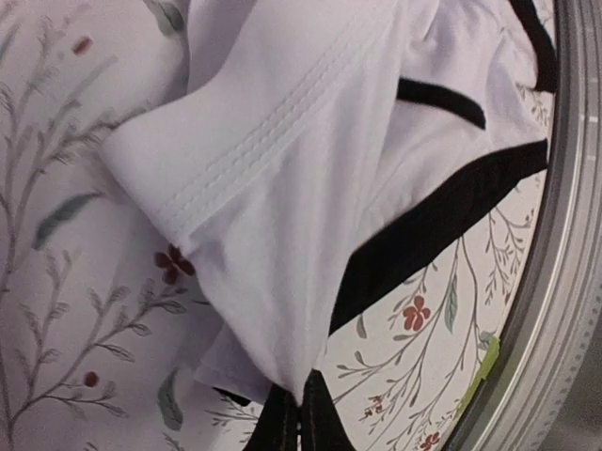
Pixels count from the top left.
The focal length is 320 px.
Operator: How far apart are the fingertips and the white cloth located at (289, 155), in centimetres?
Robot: Around 7.1 centimetres.
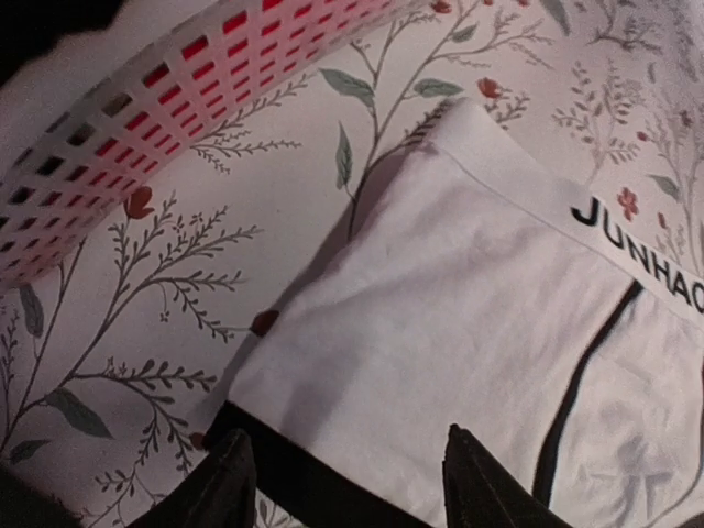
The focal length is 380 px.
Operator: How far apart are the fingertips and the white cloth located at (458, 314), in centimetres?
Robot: Around 7.2 centimetres.
